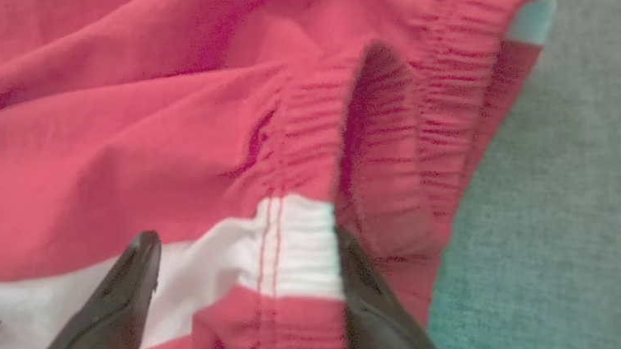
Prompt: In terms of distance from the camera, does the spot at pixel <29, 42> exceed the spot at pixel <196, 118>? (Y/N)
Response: Y.

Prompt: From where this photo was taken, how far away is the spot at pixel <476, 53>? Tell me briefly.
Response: I'd estimate 110 mm.

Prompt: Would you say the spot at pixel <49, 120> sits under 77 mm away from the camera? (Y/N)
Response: N.

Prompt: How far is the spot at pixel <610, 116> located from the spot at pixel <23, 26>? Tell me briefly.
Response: About 206 mm, straight-line.

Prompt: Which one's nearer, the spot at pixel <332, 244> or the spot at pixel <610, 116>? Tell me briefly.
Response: The spot at pixel <332, 244>, I think.

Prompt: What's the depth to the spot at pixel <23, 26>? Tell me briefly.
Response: Around 152 mm.

